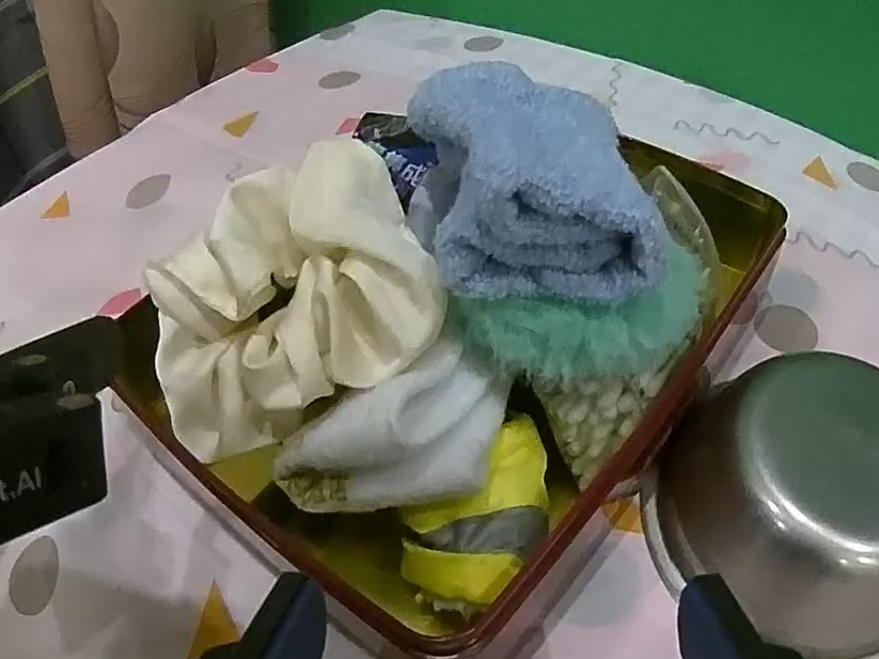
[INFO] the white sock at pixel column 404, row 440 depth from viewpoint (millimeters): 164
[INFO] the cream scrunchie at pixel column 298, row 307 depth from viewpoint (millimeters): 173
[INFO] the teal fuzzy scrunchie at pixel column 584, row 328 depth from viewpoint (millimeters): 172
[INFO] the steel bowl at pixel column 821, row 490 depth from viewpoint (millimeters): 181
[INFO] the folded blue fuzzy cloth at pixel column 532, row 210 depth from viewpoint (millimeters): 156
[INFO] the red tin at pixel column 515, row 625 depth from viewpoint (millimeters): 161
